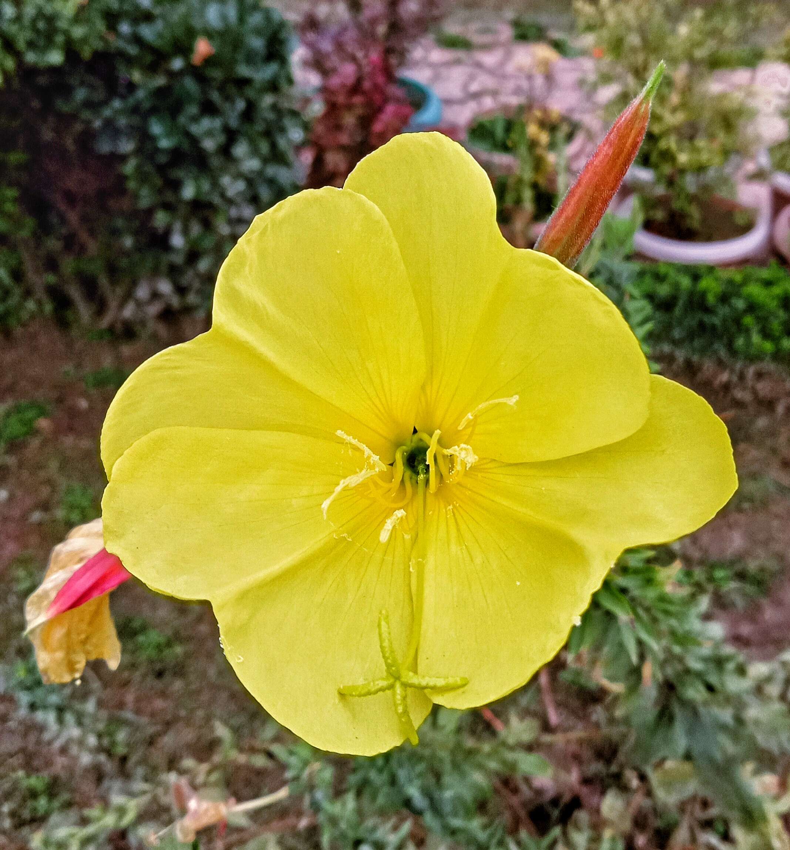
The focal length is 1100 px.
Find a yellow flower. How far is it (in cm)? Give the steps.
Pixel: (399, 452)
Endpoints: (157, 588), (624, 325)
Span in pixels = sqrt((624 - 157)**2 + (588 - 325)**2) = 536 px
Physical span ~ 8.0 cm
Distance from the camera = focal length * physical span / span in pixels = 1100 * 8.0 / 536 = 16.4 cm
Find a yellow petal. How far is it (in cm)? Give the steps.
Pixel: (501, 314)
Endpoints: (384, 146), (593, 447)
Span in pixels = sqrt((593 - 384)**2 + (447 - 146)**2) = 366 px
Physical span ~ 5.3 cm
Distance from the camera = focal length * physical span / span in pixels = 1100 * 5.3 / 366 = 15.9 cm
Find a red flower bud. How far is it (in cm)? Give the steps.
Pixel: (598, 181)
Endpoints: (554, 256), (664, 65)
Span in pixels = sqrt((664 - 554)**2 + (256 - 65)**2) = 220 px
Physical span ~ 3.3 cm
Distance from the camera = focal length * physical span / span in pixels = 1100 * 3.3 / 220 = 16.5 cm
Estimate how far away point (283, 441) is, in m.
0.17
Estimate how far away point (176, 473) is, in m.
0.16
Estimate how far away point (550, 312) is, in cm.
15.4
